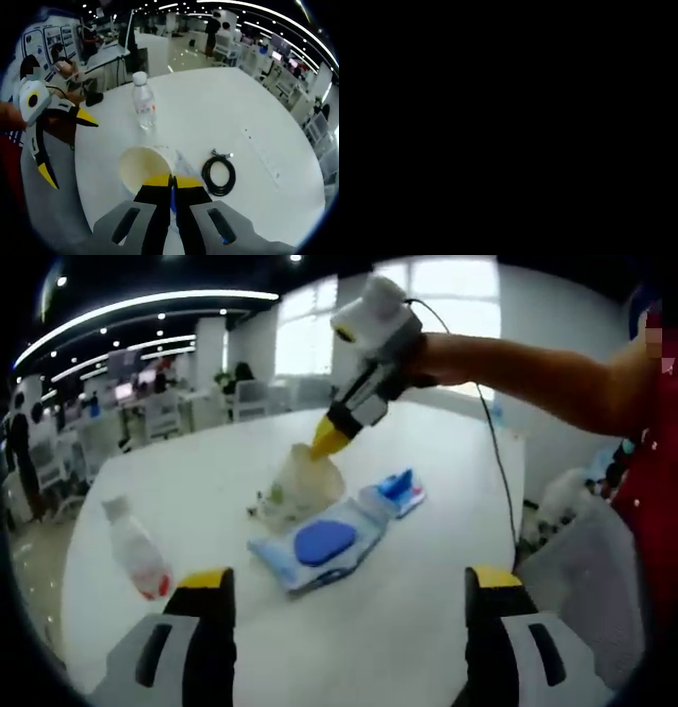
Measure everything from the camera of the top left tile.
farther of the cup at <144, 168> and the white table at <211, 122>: white table
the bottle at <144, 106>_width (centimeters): 5.4
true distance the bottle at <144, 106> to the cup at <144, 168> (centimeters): 18.1
